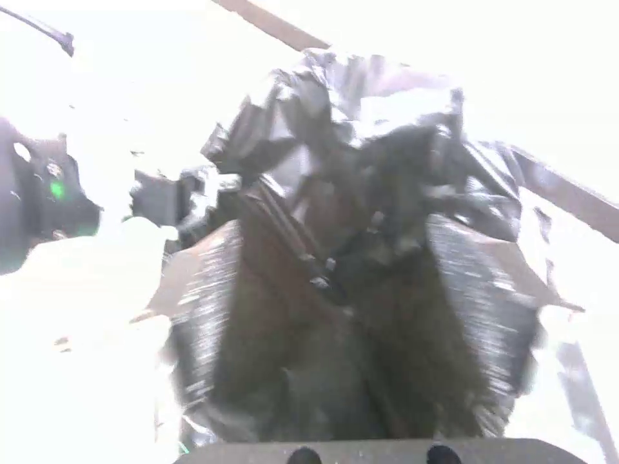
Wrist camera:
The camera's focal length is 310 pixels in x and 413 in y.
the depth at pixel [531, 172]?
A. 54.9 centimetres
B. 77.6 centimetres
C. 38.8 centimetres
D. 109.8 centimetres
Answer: A. 54.9 centimetres
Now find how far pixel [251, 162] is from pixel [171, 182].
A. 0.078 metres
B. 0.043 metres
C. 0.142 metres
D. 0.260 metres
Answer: A. 0.078 metres
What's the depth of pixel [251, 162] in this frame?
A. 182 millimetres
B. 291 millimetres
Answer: B. 291 millimetres
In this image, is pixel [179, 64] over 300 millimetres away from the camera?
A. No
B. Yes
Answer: B. Yes
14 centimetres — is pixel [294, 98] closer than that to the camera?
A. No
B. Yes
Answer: A. No
